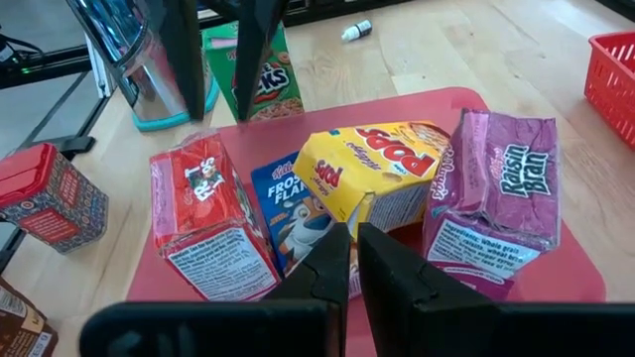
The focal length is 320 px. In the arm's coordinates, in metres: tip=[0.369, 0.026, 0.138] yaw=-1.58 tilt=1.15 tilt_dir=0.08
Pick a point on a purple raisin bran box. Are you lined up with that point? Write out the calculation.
Purple raisin bran box: pixel (496, 193)
Going straight down, the gripper lands at: (377, 356)
Offset right in the image ≈ 0.059 m
Offset up in the image ≈ 0.024 m
Image right, in the arm's axes = (cos(yaw), sin(yaw)) = (cos(-1.58), sin(-1.58)) = (-0.009, -1.000)
Image up, in the arm's axes = (-sin(yaw), cos(yaw)) = (1.000, -0.009)
Move = offset right · image right + offset up · image up = 0.059 · (-0.009, -1.000) + 0.024 · (1.000, -0.009) = (0.023, -0.059) m
Target = tip + move = (0.369, 0.026) + (0.023, -0.059) = (0.392, -0.033) m
Length of the move = √(0.023² + (-0.059)²) = 0.063 m
Lined up (within 0.02 m)? 0.063 ≥ 0.02, so no
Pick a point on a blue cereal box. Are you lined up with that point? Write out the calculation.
Blue cereal box: pixel (288, 214)
Going straight down, the gripper lands at: (377, 356)
Offset right in the image ≈ -0.052 m
Offset up in the image ≈ 0.086 m
Image right, in the arm's axes = (cos(yaw), sin(yaw)) = (cos(-1.58), sin(-1.58)) = (-0.009, -1.000)
Image up, in the arm's axes = (-sin(yaw), cos(yaw)) = (1.000, -0.009)
Move = offset right · image right + offset up · image up = -0.052 · (-0.009, -1.000) + 0.086 · (1.000, -0.009) = (0.086, 0.051) m
Target = tip + move = (0.369, 0.026) + (0.086, 0.051) = (0.455, 0.077) m
Length of the move = √(0.086² + 0.051²) = 0.100 m
Lined up (within 0.02 m)? 0.100 ≥ 0.02, so no
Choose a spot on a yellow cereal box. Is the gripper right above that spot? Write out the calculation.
Yellow cereal box: pixel (362, 178)
Going straight down, the gripper lands at: (377, 356)
Offset right in the image ≈ 0.005 m (as if seen from straight overhead; perspective puts the point's pixel left of the landing spot)
Offset up in the image ≈ 0.070 m
Image right, in the arm's axes = (cos(yaw), sin(yaw)) = (cos(-1.58), sin(-1.58)) = (-0.009, -1.000)
Image up, in the arm's axes = (-sin(yaw), cos(yaw)) = (1.000, -0.009)
Move = offset right · image right + offset up · image up = 0.005 · (-0.009, -1.000) + 0.070 · (1.000, -0.009) = (0.070, -0.006) m
Target = tip + move = (0.369, 0.026) + (0.070, -0.006) = (0.439, 0.020) m
Length of the move = √(0.070² + (-0.006)²) = 0.070 m
Lined up (within 0.02 m)? 0.070 ≥ 0.02, so no
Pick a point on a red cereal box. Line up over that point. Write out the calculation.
Red cereal box: pixel (203, 228)
Going straight down, the gripper lands at: (377, 356)
Offset right in the image ≈ -0.066 m
Offset up in the image ≈ 0.021 m
Image right, in the arm's axes = (cos(yaw), sin(yaw)) = (cos(-1.58), sin(-1.58)) = (-0.009, -1.000)
Image up, in the arm's axes = (-sin(yaw), cos(yaw)) = (1.000, -0.009)
Move = offset right · image right + offset up · image up = -0.066 · (-0.009, -1.000) + 0.021 · (1.000, -0.009) = (0.022, 0.066) m
Target = tip + move = (0.369, 0.026) + (0.022, 0.066) = (0.391, 0.092) m
Length of the move = √(0.022² + 0.066²) = 0.070 m
Already lined up (within 0.02 m)? 0.070 ≥ 0.02, so no
